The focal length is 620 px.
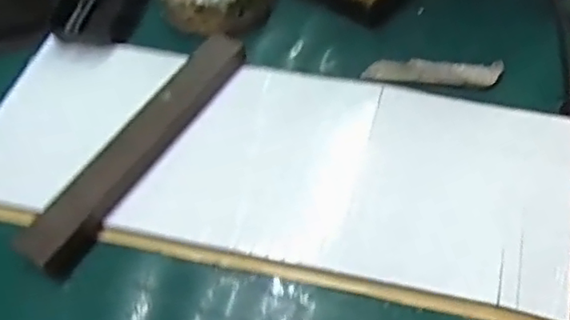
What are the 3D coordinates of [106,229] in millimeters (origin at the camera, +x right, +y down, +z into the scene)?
(-114, 45, 420)

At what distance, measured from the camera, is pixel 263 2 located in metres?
0.516

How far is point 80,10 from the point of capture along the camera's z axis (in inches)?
20.67

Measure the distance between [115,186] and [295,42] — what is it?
18.2 cm

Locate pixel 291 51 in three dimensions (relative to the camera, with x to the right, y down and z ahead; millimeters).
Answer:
(7, -87, 500)

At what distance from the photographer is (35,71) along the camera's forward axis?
0.493 m

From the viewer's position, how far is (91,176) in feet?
1.417

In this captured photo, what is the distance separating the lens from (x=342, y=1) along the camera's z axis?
1.640 feet

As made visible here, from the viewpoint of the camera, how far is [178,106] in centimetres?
46.0

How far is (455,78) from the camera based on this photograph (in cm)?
46.2

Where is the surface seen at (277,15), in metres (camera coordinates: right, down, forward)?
(-0.005, -0.120, 0.522)

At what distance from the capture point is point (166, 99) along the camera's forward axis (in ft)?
1.506

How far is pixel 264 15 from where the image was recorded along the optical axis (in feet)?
1.694
